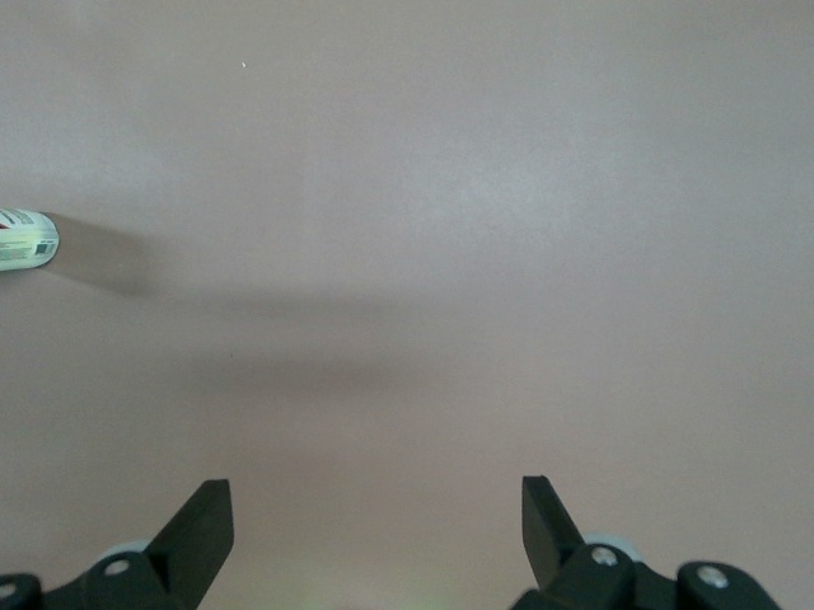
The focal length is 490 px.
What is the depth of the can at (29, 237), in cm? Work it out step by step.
Physical span ≈ 6.7 cm
Edge pixels: (29, 211), (29, 267)
Span in the image = 267 − 211 = 56 px
Distance = focal length × physical span / span in the image = 490 × 6.7 / 56 = 58.6 cm
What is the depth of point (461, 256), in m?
0.623
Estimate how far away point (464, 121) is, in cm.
59.7
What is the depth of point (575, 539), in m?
0.113
